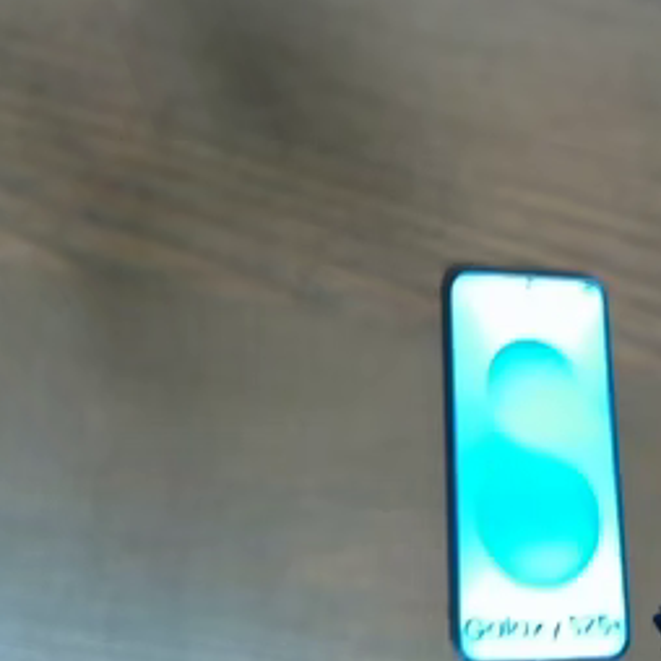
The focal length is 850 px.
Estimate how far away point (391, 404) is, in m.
0.352
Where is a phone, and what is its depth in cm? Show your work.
Pixel: (537, 545)
Endpoints: (531, 272), (541, 660)
Apparent size = √((541 − 531)² + (660 − 272)²) = 388 px
True size ≈ 15.9 cm
Depth = focal length × true size / apparent size = 850 × 15.9 / 388 = 34.8 cm
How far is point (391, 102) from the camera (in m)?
0.386
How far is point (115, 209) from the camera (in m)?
0.345
